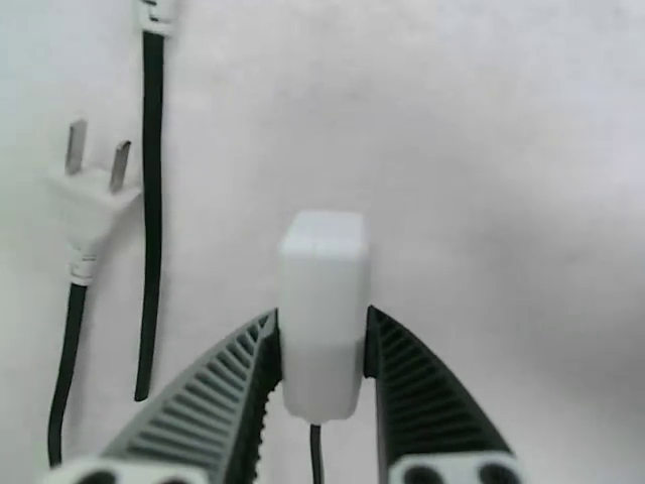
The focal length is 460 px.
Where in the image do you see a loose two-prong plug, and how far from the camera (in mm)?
(88, 197), 128 mm

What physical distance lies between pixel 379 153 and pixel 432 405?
6.6 cm

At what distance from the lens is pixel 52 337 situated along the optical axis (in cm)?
15.4

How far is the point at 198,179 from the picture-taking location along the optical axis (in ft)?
0.416

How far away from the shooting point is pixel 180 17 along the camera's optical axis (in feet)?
0.353

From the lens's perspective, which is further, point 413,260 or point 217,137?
point 413,260

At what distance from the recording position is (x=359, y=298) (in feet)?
0.353

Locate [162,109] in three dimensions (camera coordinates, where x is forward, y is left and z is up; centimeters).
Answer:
(11.9, 3.9, 3.3)

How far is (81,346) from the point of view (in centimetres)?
15.6

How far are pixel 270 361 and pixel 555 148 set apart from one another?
0.095 m

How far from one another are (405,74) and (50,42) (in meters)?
0.087

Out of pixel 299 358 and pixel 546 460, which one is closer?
pixel 299 358

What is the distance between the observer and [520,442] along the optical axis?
0.617 feet

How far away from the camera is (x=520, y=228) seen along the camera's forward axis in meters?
0.139

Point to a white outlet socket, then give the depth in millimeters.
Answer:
(324,268), 105 millimeters

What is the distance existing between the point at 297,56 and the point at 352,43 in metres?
0.013

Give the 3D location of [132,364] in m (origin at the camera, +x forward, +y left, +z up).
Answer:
(0.161, 0.063, -0.045)

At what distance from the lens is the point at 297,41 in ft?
0.361

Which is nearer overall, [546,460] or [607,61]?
[607,61]
